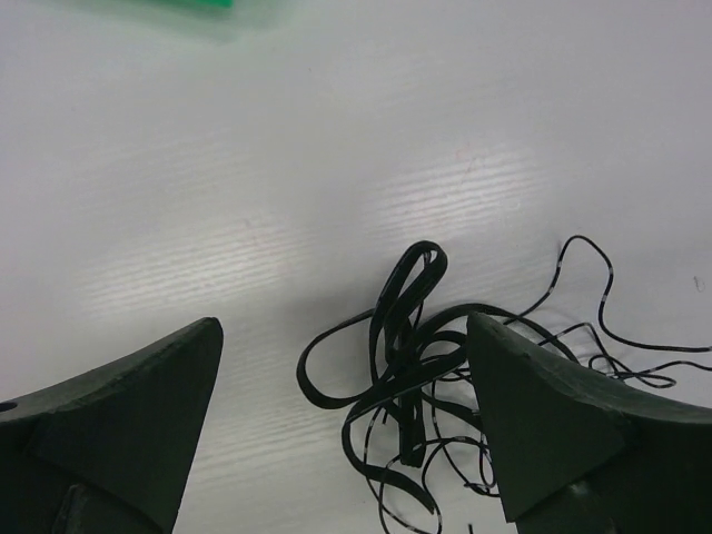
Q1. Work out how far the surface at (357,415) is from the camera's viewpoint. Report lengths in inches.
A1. I'd say 8.0 in.

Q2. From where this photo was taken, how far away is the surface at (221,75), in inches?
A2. Roughly 8.5 in from the viewpoint.

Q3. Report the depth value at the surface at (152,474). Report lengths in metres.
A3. About 0.100 m from the camera.

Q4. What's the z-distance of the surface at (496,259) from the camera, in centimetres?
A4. The depth is 21.2 cm.

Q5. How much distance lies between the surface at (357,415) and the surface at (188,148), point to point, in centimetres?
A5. It's about 15.4 cm.

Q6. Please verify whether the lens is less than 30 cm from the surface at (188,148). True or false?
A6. true

